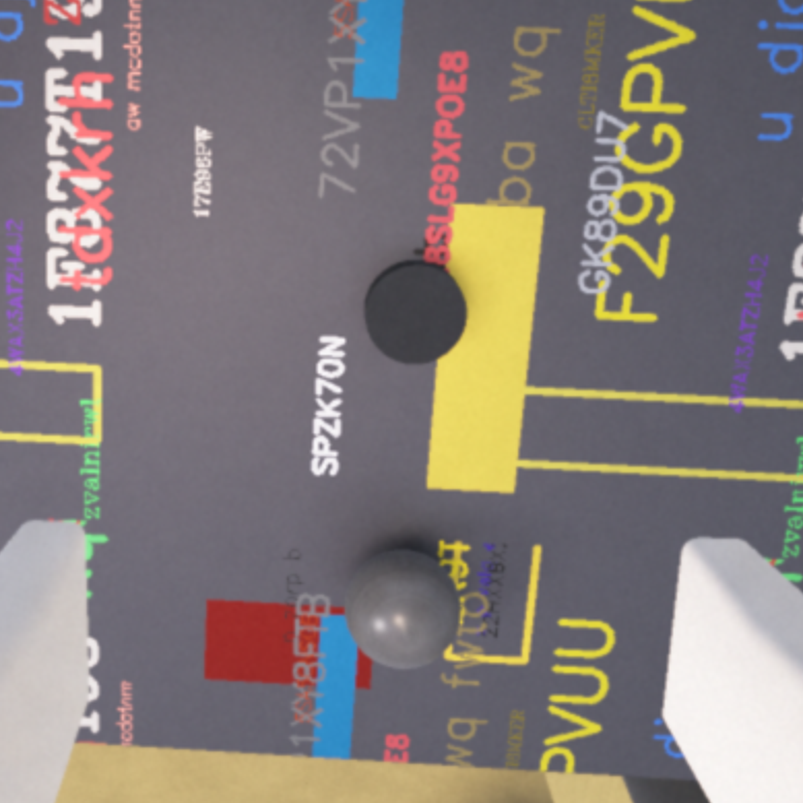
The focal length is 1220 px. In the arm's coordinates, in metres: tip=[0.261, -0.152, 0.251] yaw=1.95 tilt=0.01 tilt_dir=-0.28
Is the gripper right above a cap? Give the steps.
Cap: at (415, 312)
Spot straight below the gripper: (330, 211)
Offset right in the picture ≈ 0.031 m
Offset up in the picture ≈ -0.034 m
Picture right, in the arm's axes = (cos(yaw), sin(yaw)) = (cos(1.95), sin(1.95)) = (-0.370, 0.929)
Picture up, in the arm's axes = (-sin(yaw), cos(yaw)) = (-0.929, -0.370)
Move = offset right * picture right + offset up * picture up = 0.031 * (-0.370, 0.929) + (-0.034) * (-0.929, -0.370) = (0.020, 0.041) m
Goal = tip + move = (0.261, -0.152) + (0.020, 0.041) = (0.281, -0.111) m
Distance to move = sqrt(0.020^2 + 0.041^2) = 0.046 m
Lined up (within 0.02 m)? 0.046 >= 0.02, so no
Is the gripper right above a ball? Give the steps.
Ball: at (403, 609)
Spot straight below the gripper: (330, 211)
Offset right in the picture ≈ 0.029 m
Offset up in the picture ≈ -0.133 m
Picture right, in the arm's axes = (cos(yaw), sin(yaw)) = (cos(1.95), sin(1.95)) = (-0.370, 0.929)
Picture up, in the arm's axes = (-sin(yaw), cos(yaw)) = (-0.929, -0.370)
Move = offset right * picture right + offset up * picture up = 0.029 * (-0.370, 0.929) + (-0.133) * (-0.929, -0.370) = (0.113, 0.076) m
Goal = tip + move = (0.261, -0.152) + (0.113, 0.076) = (0.374, -0.076) m
Distance to move = sqrt(0.113^2 + 0.076^2) = 0.136 m
Lined up (within 0.02 m)? 0.136 >= 0.02, so no
